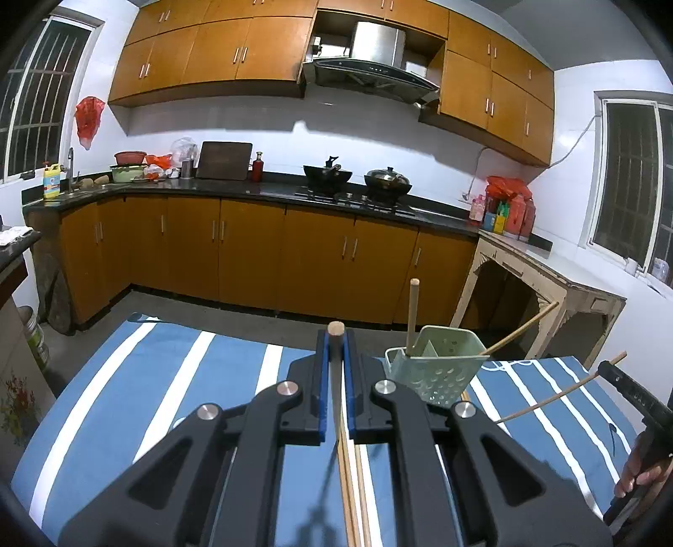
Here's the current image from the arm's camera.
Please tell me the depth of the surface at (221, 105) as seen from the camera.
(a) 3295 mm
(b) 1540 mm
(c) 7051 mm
(b)
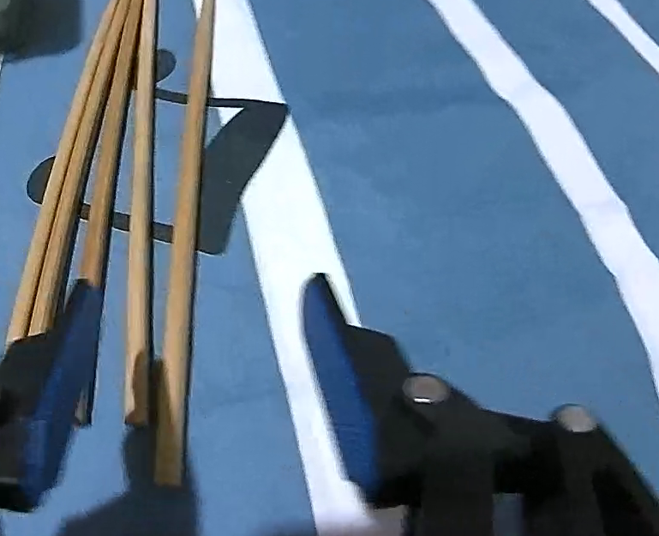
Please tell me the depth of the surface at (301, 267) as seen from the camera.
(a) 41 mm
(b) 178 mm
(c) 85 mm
(b)
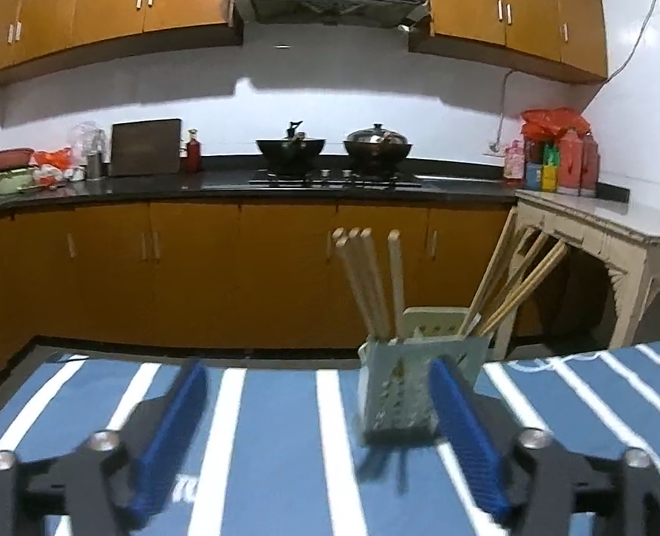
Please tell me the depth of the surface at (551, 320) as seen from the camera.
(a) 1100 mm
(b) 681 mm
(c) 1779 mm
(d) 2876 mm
(c)
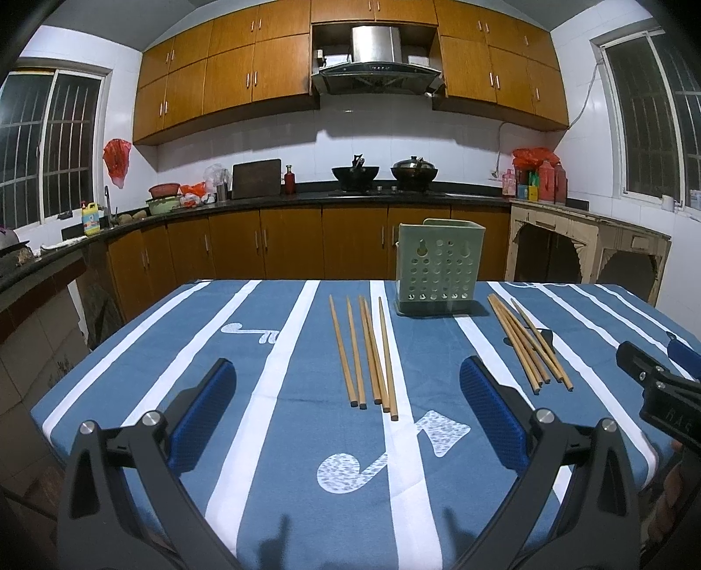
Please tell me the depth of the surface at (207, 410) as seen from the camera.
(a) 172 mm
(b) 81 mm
(b)
